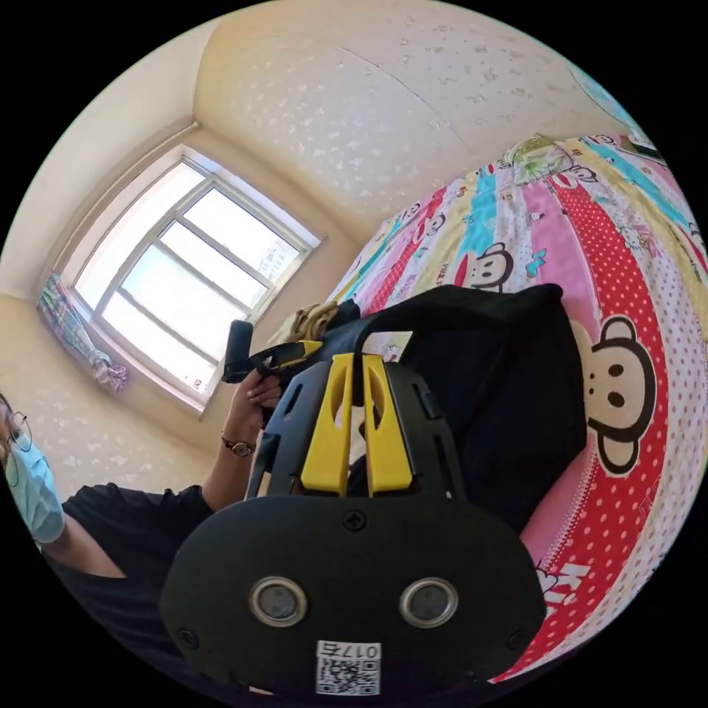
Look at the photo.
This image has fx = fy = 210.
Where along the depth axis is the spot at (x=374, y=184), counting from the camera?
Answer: Around 1196 mm
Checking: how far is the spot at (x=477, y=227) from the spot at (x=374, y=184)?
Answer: Around 1152 mm
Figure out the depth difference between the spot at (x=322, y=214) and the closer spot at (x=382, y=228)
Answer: Around 261 mm
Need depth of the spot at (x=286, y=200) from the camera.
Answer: Around 1490 mm
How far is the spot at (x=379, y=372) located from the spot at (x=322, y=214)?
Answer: Around 2091 mm
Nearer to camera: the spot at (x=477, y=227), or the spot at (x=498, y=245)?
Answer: The spot at (x=498, y=245)
